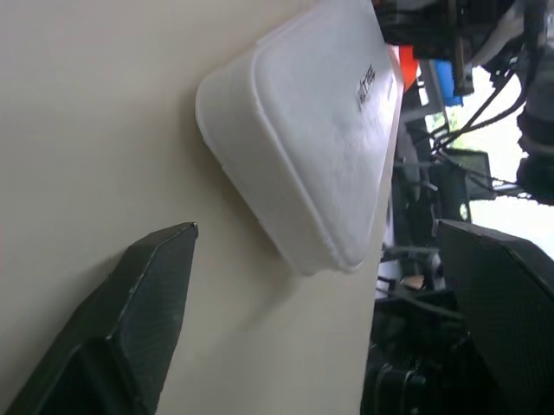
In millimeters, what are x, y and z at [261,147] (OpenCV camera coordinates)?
(-4, -17, 96)

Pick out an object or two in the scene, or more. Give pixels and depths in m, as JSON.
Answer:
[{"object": "box", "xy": [303, 137], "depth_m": 0.100}]

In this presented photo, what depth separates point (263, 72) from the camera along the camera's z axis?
3.53 inches

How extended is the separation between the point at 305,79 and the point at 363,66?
0.071m

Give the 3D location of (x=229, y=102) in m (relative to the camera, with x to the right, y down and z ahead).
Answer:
(-0.013, -0.029, 0.094)

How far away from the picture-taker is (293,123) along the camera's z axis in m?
0.096

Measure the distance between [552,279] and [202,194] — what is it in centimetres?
9.0

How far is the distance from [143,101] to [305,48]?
5.5 cm

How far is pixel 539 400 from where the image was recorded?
0.207 feet

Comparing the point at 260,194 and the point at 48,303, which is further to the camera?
the point at 260,194

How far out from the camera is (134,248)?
0.073 metres

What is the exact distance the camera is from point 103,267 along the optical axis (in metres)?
0.083

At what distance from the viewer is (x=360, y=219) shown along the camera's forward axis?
0.129 m

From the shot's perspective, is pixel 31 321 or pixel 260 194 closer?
pixel 31 321

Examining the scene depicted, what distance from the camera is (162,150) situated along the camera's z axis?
10.0cm

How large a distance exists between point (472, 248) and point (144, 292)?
0.242 feet

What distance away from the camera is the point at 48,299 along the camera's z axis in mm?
73
